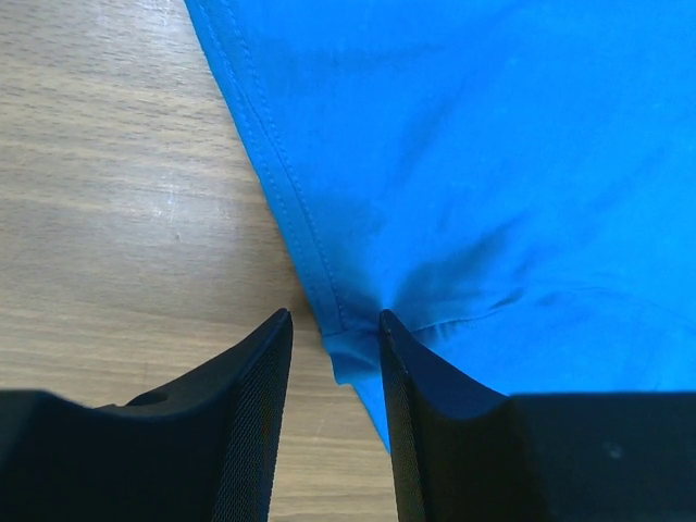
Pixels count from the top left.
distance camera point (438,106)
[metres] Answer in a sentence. The depth of point (438,106) is 0.129 meters.
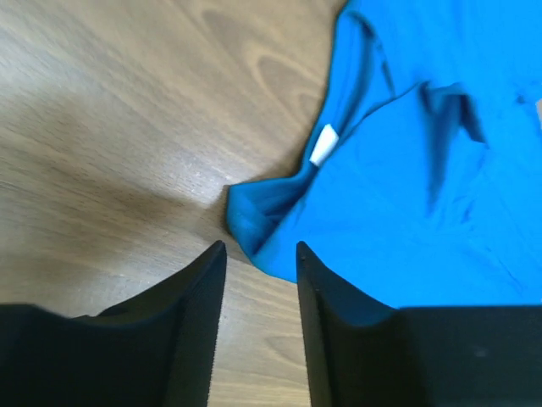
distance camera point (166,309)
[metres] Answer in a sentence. The depth of point (166,309) is 0.075 meters.
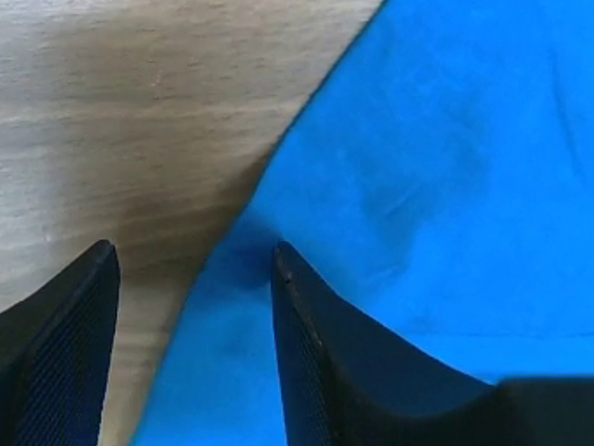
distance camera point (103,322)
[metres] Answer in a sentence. The depth of point (103,322) is 0.125 meters.
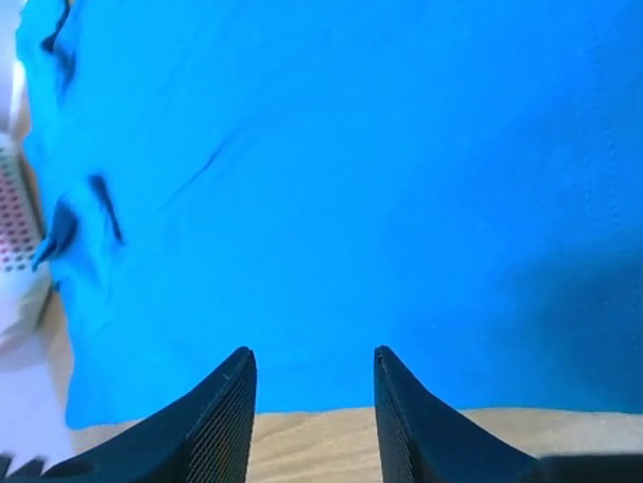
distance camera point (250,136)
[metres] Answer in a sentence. The depth of point (250,136) is 0.269 meters.
